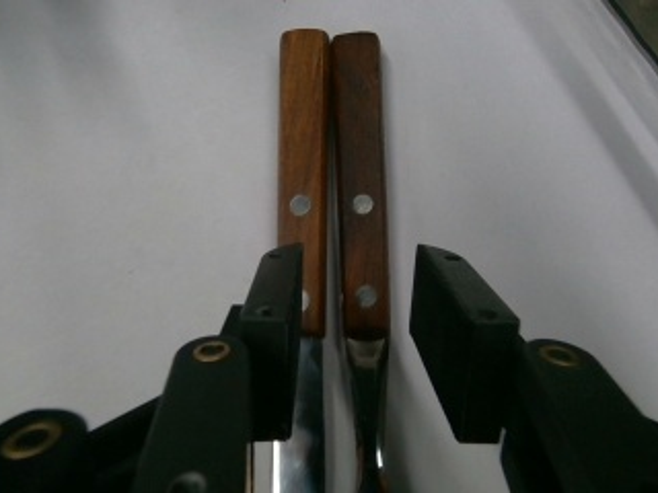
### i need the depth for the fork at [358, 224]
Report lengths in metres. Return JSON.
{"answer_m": 0.128}

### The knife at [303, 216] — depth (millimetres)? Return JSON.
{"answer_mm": 130}

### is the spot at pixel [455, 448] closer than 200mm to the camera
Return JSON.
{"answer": true}

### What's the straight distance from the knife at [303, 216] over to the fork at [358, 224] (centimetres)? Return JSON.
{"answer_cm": 1.6}

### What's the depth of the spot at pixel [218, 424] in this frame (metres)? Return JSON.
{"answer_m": 0.052}

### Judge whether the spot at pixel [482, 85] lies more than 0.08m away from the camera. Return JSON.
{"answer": true}

